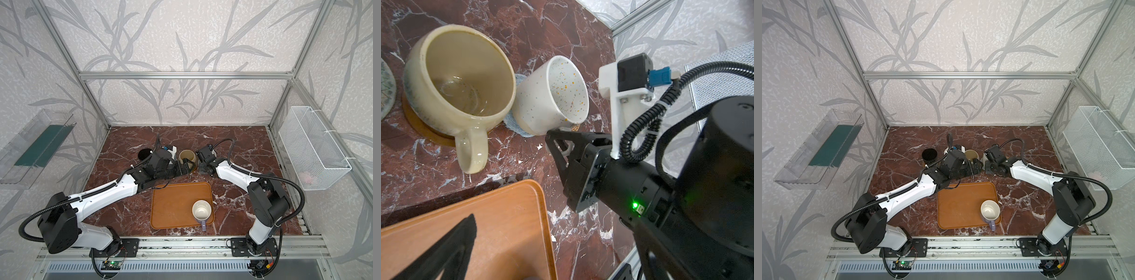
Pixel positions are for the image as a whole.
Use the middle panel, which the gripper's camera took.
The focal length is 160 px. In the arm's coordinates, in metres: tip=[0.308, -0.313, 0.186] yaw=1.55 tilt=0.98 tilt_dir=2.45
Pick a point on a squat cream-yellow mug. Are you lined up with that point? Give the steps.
Squat cream-yellow mug: pixel (460, 83)
Spot straight below the gripper: (466, 201)
Error right in the picture ≈ -0.022 m
Error up in the picture ≈ 0.146 m
Picture right, in the arm's axes = (cos(yaw), sin(yaw)) = (cos(1.55), sin(1.55)) = (0.021, 1.000)
Picture up, in the arm's axes = (-sin(yaw), cos(yaw)) = (-1.000, 0.021)
Move = error right × picture right + error up × picture up = -0.022 × (0.021, 1.000) + 0.146 × (-1.000, 0.021) = (-0.146, -0.019) m
Target = tip + move = (0.308, -0.313) + (-0.146, -0.019) = (0.162, -0.332) m
Distance to move = √((-0.146)² + (-0.019)²) = 0.147 m
Lined up (within 0.02 m)? 0.147 ≥ 0.02, so no
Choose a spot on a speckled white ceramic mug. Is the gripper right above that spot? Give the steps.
Speckled white ceramic mug: pixel (549, 96)
Spot straight below the gripper: (466, 201)
Error right in the picture ≈ 0.048 m
Error up in the picture ≈ 0.113 m
Picture right, in the arm's axes = (cos(yaw), sin(yaw)) = (cos(1.55), sin(1.55)) = (0.021, 1.000)
Picture up, in the arm's axes = (-sin(yaw), cos(yaw)) = (-1.000, 0.021)
Move = error right × picture right + error up × picture up = 0.048 × (0.021, 1.000) + 0.113 × (-1.000, 0.021) = (-0.112, 0.050) m
Target = tip + move = (0.308, -0.313) + (-0.112, 0.050) = (0.196, -0.263) m
Distance to move = √((-0.112)² + 0.050²) = 0.123 m
Lined up (within 0.02 m)? 0.123 ≥ 0.02, so no
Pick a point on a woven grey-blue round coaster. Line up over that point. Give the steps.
Woven grey-blue round coaster: pixel (509, 125)
Spot straight below the gripper: (466, 201)
Error right in the picture ≈ 0.057 m
Error up in the picture ≈ 0.105 m
Picture right, in the arm's axes = (cos(yaw), sin(yaw)) = (cos(1.55), sin(1.55)) = (0.021, 1.000)
Picture up, in the arm's axes = (-sin(yaw), cos(yaw)) = (-1.000, 0.021)
Move = error right × picture right + error up × picture up = 0.057 × (0.021, 1.000) + 0.105 × (-1.000, 0.021) = (-0.104, 0.059) m
Target = tip + move = (0.308, -0.313) + (-0.104, 0.059) = (0.204, -0.254) m
Distance to move = √((-0.104)² + 0.059²) = 0.120 m
Lined up before moving (within 0.02 m)? 0.120 ≥ 0.02, so no
